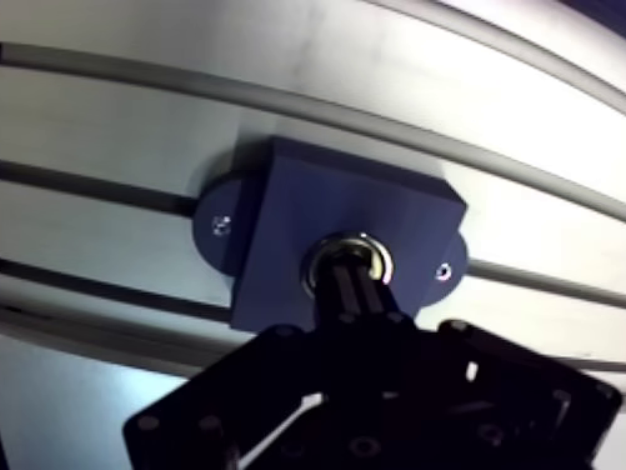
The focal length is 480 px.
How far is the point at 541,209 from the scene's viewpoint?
0.207 metres

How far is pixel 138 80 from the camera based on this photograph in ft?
0.541

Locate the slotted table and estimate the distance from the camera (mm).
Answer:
[111, 139], 171 mm

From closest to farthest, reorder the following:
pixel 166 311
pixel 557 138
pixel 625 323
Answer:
pixel 557 138, pixel 166 311, pixel 625 323

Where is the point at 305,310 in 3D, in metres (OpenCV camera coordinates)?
(-0.003, 0.030, 0.189)

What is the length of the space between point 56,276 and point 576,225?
0.830ft

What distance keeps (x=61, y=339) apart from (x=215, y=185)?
4.41 inches

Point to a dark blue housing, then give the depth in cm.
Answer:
[361,200], 16.9 cm

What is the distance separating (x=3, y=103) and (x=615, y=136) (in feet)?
0.882

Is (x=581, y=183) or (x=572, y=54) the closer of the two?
(x=572, y=54)

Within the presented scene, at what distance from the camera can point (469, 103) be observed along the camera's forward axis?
17.9 centimetres

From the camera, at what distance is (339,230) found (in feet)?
0.569

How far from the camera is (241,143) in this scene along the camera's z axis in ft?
0.586

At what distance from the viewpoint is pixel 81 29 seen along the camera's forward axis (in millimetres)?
148

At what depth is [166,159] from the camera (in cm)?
17.7

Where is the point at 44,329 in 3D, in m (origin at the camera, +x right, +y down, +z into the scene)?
(-0.130, 0.046, 0.204)

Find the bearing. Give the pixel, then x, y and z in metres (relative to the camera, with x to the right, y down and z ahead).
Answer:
(330, 249), at (0.006, 0.005, 0.173)

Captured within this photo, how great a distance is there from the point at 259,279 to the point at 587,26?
17.5 centimetres

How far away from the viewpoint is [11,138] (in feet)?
0.535
